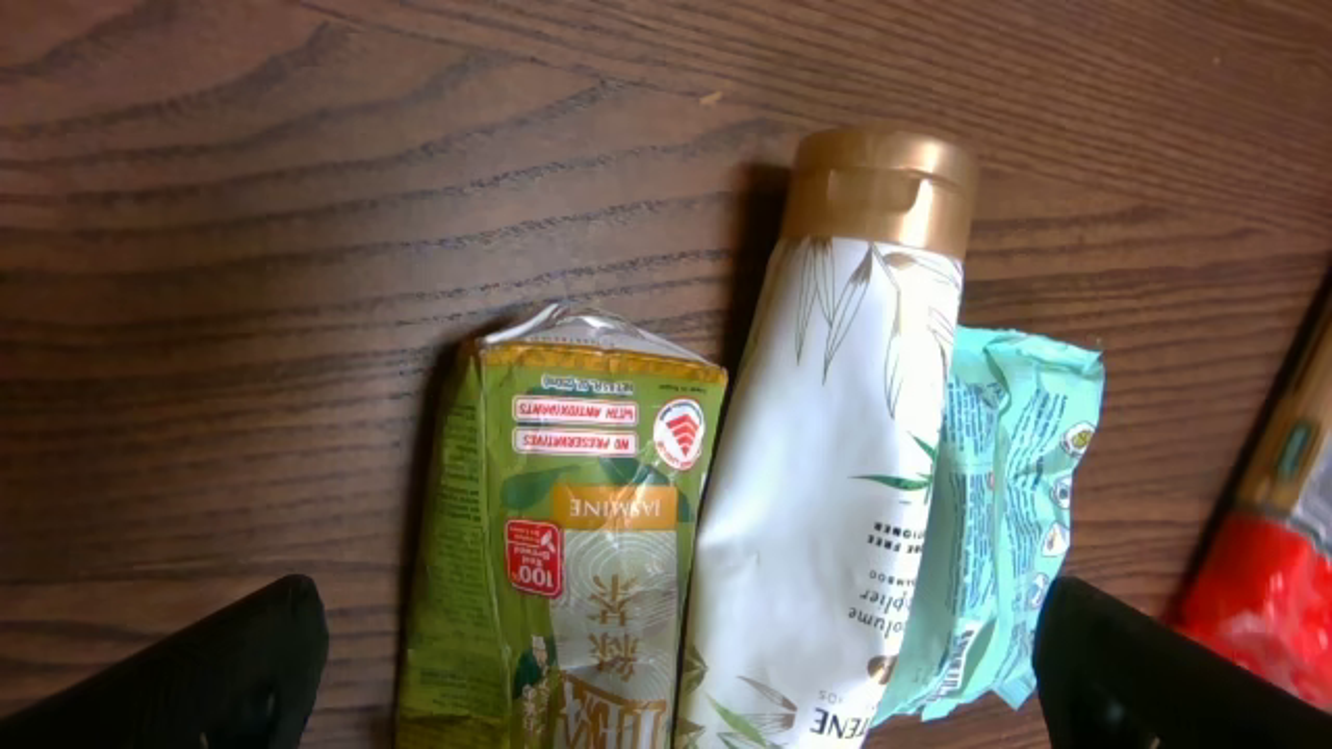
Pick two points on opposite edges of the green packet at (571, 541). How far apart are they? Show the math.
True size ~ 5.8 cm
Opposite edges: (425, 518), (690, 560)
Size in the image = sqrt((690 - 425)**2 + (560 - 518)**2) = 268 px
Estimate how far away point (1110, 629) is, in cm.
7.6
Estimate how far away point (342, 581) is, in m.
0.156
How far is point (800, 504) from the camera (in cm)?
16.4
